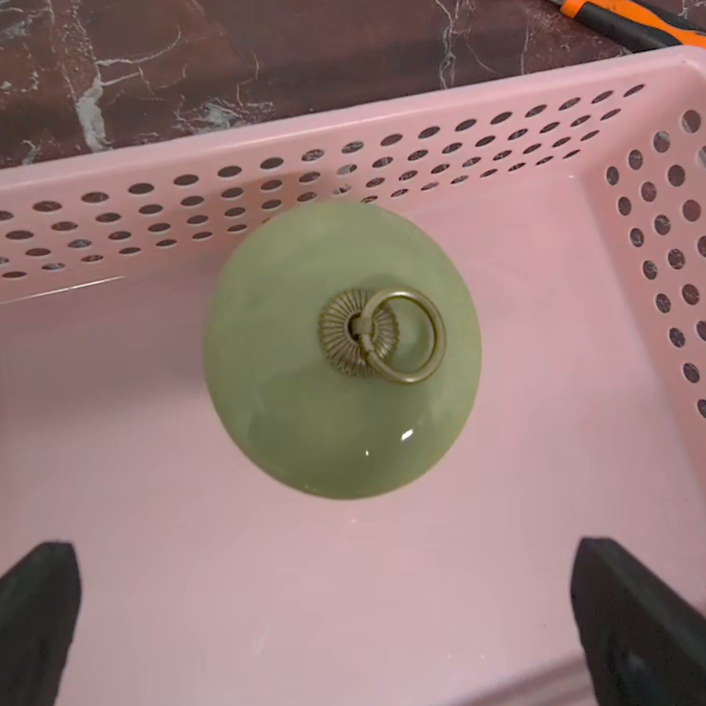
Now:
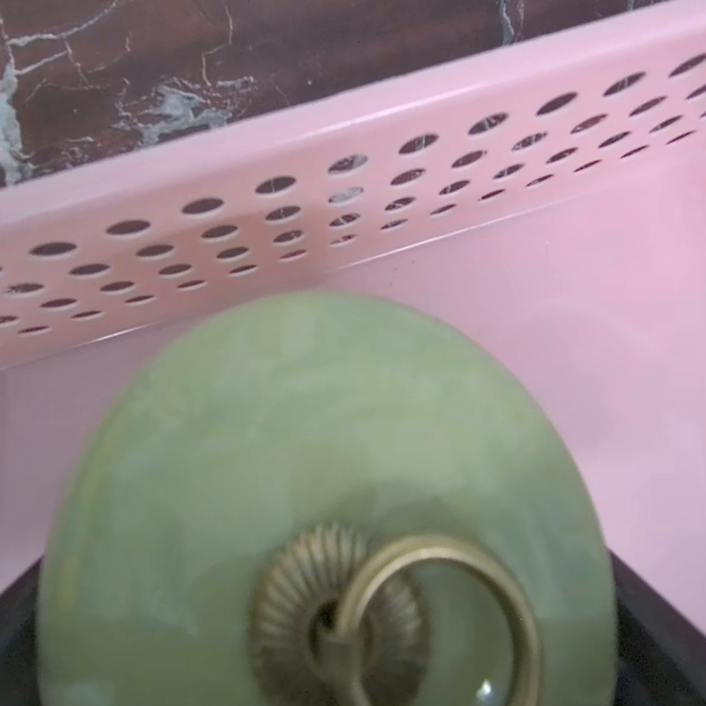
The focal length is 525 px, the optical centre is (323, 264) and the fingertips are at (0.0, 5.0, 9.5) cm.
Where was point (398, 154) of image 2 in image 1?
[379, 145]
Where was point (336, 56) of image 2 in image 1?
[330, 93]
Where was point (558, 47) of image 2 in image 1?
[465, 93]
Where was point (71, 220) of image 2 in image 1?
[178, 166]
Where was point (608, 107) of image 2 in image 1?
[495, 131]
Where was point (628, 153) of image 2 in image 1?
[513, 167]
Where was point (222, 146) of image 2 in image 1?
[269, 131]
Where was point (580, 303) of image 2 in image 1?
[486, 262]
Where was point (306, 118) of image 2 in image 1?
[322, 119]
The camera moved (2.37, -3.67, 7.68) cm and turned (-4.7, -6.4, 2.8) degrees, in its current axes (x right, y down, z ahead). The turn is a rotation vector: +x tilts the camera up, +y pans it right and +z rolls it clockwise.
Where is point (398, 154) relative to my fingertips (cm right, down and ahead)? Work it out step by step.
Match in image 1: (379, 145)
Lens distortion: small, but non-square pixels can throw off triangulation
Depth by eye: about 10.6 cm
Right of the camera = (x - centre x) * depth / focal length = (398 - 323) * 10.6 / 525 = 1.5 cm
Down from the camera = (y - centre y) * depth / focal length = (154 - 264) * 10.6 / 525 = -2.2 cm
Offset = (right, down, depth) - fingertips = (1.5, -2.2, 10.6) - (0.0, 5.0, 9.5) = (1.5, -7.2, 1.1) cm
Between the fingers? no
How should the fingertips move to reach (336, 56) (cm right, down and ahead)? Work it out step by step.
Match in image 1: (330, 93)
Lens distortion: small
Corrected for the turn = (330, 93) rotated by (4.7, 6.4, -2.8) degrees = (380, 41)
Shift in x = 380 - 336 = 44 px
Pixels from centre = 380 - 323 = 57 px
Depth = (focal length * move right - pixels from centre * move ahead) / shift = (525 * 2.37 - 57 * 7.68) / 44 = (1244.25 - 437.76) / 44 = 806.49 / 44 = 18.3 cm
Right of the camera: about 0.4 cm
Down from the camera: about -6.8 cm
Offset = (right, down, depth) - fingertips = (0.4, -6.8, 18.3) - (0.0, 5.0, 9.5) = (0.4, -11.8, 8.8) cm
Between the fingers? no
